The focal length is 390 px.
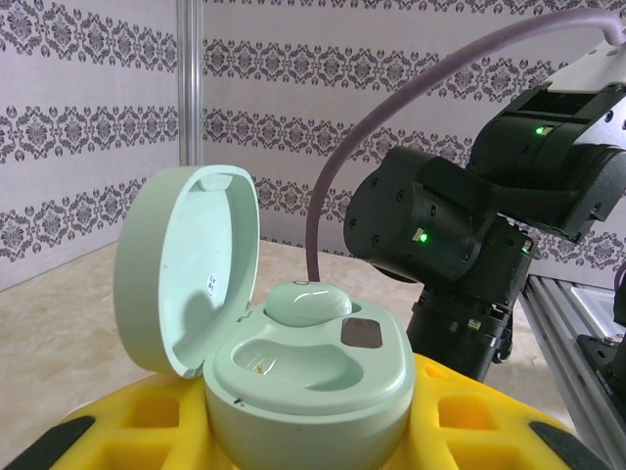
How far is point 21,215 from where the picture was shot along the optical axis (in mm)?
526

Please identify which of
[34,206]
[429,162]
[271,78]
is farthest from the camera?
[271,78]

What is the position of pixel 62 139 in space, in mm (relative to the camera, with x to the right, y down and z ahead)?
(-363, -146, 566)

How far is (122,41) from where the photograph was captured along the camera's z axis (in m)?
0.637

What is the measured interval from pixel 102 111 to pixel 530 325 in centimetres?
75.3

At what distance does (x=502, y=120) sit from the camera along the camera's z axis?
254mm

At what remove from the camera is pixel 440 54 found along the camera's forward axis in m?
0.662

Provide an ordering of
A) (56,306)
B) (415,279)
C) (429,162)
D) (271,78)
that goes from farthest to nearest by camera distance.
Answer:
(271,78), (56,306), (415,279), (429,162)

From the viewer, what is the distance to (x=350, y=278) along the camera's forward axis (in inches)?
25.72

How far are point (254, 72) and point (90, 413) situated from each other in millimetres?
796

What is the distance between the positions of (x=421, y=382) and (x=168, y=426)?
1.90 inches

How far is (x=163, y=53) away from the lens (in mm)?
738

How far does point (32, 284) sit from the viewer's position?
21.21 inches

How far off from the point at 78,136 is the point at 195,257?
0.625 meters

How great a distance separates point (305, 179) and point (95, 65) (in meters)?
0.419

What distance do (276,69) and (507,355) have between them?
0.674m

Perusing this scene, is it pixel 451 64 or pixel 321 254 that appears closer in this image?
pixel 451 64

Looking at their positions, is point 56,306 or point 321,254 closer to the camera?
point 56,306

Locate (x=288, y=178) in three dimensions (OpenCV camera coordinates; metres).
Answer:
(-0.039, -0.126, 0.820)

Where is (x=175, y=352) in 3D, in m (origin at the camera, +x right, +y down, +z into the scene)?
(-0.025, 0.022, 0.073)

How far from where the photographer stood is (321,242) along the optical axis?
0.843 metres

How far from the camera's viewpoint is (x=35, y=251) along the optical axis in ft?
1.825

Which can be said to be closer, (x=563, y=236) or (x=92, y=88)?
(x=563, y=236)
